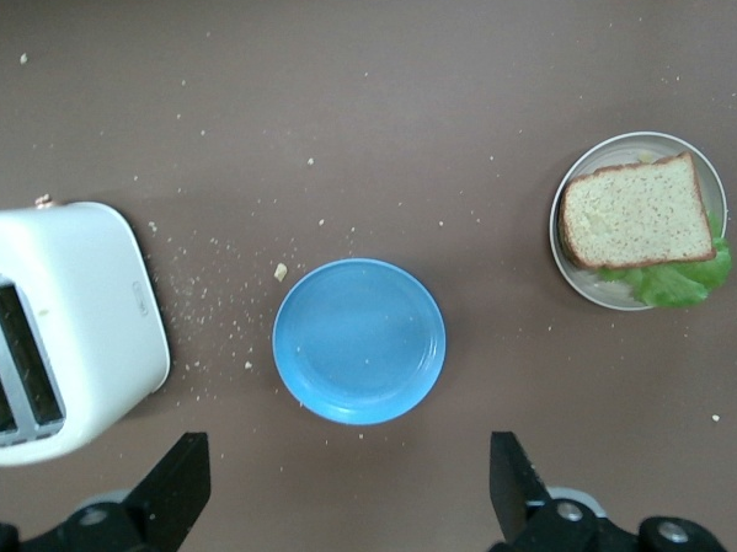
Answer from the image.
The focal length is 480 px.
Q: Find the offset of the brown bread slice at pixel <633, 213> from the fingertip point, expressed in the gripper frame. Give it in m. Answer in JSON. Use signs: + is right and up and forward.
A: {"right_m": 0.271, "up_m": 0.084, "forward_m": 0.338}
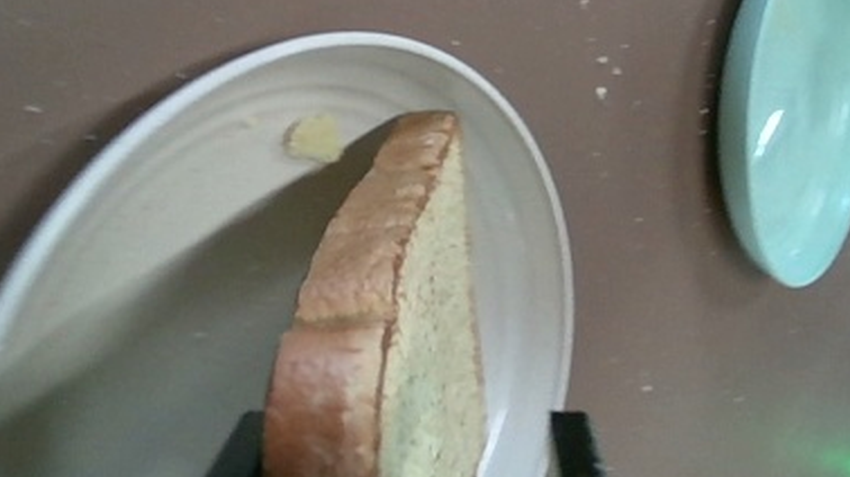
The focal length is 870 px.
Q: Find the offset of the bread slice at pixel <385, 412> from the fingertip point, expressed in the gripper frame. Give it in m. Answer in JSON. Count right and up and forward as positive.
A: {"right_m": -0.003, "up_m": 0.019, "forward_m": -0.025}
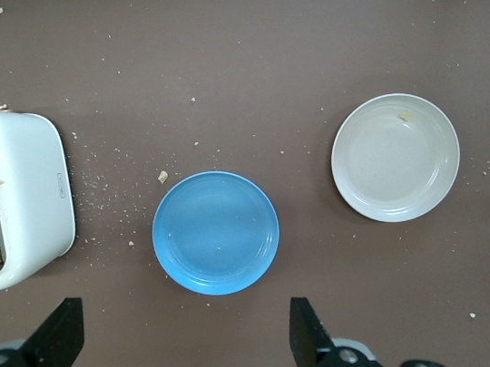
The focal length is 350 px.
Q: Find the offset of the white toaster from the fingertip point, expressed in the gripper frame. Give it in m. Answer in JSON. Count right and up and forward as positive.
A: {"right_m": -0.216, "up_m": 0.021, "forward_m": 0.267}
